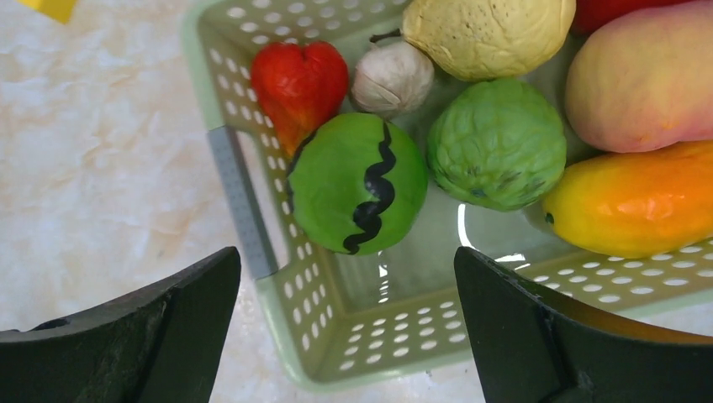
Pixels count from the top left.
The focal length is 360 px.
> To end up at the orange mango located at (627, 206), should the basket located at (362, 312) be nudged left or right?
Right.
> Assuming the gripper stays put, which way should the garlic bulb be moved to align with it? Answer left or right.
Left.
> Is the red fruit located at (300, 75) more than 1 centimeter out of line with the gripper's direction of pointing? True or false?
True.
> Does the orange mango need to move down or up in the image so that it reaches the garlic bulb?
Up.
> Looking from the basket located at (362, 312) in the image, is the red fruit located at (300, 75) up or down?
Up.
